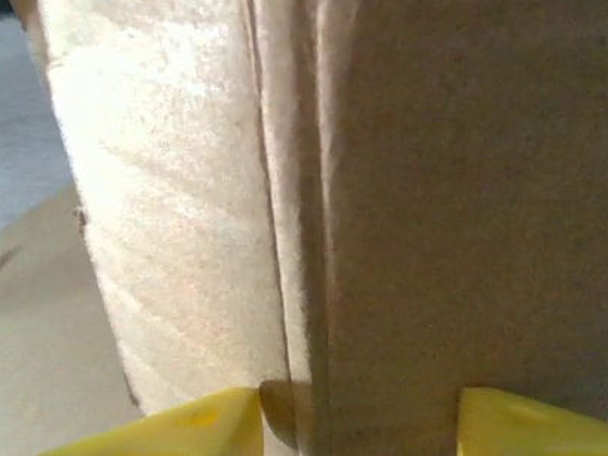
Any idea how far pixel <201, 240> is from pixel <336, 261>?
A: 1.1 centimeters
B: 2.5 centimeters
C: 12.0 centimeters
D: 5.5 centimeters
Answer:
B
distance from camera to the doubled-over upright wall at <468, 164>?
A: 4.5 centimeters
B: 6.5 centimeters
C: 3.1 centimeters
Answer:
B
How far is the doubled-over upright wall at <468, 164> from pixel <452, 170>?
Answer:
0.2 centimeters
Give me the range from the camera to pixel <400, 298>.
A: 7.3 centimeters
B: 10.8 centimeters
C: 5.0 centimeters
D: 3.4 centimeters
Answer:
A
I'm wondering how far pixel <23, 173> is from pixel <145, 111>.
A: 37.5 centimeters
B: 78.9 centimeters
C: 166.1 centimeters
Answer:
A
